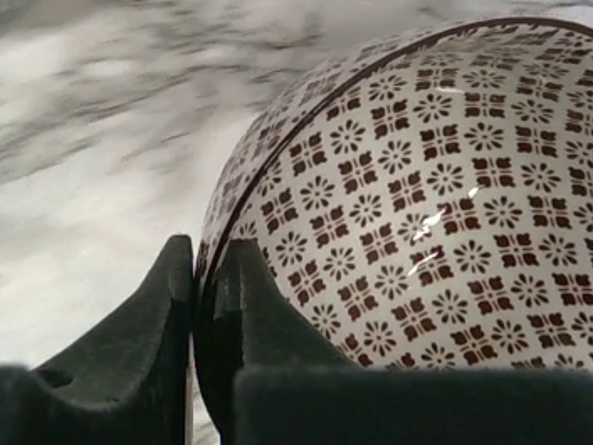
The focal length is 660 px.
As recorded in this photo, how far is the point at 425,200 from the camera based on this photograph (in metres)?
0.184

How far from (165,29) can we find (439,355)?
133mm

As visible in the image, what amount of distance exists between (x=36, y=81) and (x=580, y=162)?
17.1 cm

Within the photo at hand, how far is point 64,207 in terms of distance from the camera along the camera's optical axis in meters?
0.235

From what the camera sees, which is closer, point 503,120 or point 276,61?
point 503,120

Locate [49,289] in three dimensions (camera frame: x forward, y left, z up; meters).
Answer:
(0.247, 0.094, -0.025)

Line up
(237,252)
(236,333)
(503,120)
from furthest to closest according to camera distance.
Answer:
(503,120), (237,252), (236,333)

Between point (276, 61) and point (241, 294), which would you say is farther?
point (276, 61)

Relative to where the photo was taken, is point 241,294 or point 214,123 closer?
point 241,294

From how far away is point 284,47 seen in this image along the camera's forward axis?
0.729 ft

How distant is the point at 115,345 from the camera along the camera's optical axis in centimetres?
8.5

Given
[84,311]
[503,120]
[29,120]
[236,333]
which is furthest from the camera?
[84,311]

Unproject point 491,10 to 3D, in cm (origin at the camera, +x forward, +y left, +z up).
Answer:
(22.6, -6.6, 7.2)

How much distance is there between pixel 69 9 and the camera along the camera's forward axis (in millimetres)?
209

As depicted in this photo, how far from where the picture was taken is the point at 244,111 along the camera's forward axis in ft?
0.752

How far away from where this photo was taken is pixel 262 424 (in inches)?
1.32

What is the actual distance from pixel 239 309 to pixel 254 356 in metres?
0.018

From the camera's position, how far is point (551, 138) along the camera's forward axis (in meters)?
0.178

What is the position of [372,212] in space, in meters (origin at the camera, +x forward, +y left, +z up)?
(0.180, -0.020, 0.003)

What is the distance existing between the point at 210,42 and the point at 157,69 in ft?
0.067

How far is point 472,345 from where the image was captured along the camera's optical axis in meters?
0.184

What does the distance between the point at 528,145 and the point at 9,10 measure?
140 mm

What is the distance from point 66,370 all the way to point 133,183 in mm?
165
